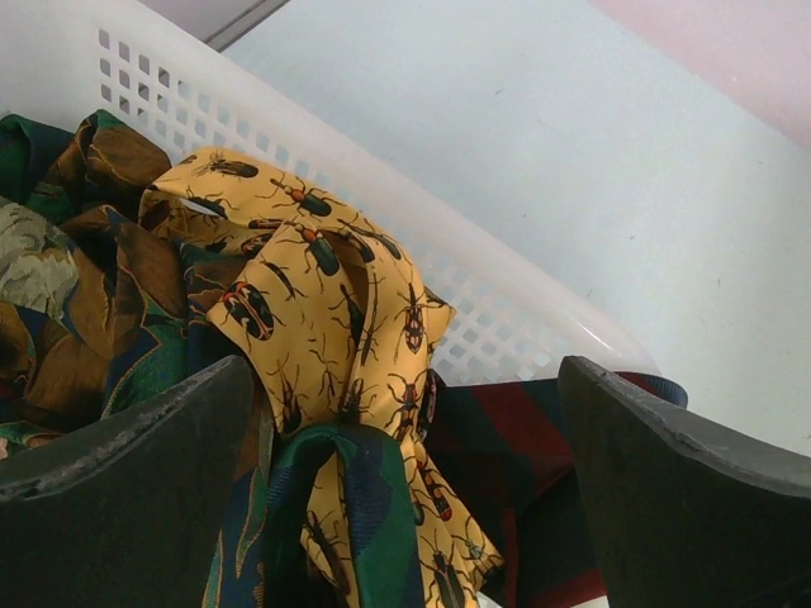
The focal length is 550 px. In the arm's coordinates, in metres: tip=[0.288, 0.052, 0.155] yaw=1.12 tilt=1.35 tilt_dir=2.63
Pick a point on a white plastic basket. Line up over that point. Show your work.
White plastic basket: at (47, 60)
Going straight down, the gripper lands at: (354, 428)
Error right in the image: about -0.146 m
Error up in the image: about 0.156 m
Image right, in the arm's axes = (cos(yaw), sin(yaw)) = (cos(1.12), sin(1.12)) = (0.436, 0.900)
Image up, in the arm's axes = (-sin(yaw), cos(yaw)) = (-0.900, 0.436)
Move = error right * image right + error up * image up = -0.146 * (0.436, 0.900) + 0.156 * (-0.900, 0.436) = (-0.204, -0.063) m
Goal = tip + move = (0.288, 0.052) + (-0.204, -0.063) = (0.084, -0.011) m
Length of the move = sqrt((-0.204)^2 + (-0.063)^2) = 0.214 m
Lined up to begin with (within 0.02 m)? 0.214 >= 0.02, so no
